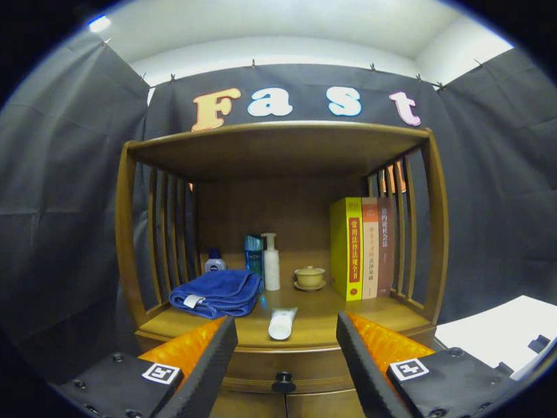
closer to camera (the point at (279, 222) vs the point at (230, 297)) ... The point at (230, 297).
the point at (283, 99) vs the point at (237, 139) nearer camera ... The point at (237, 139).
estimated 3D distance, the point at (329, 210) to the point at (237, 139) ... 388 mm.
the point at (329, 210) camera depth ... 654 mm.
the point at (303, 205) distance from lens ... 662 mm.
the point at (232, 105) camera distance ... 1095 mm.
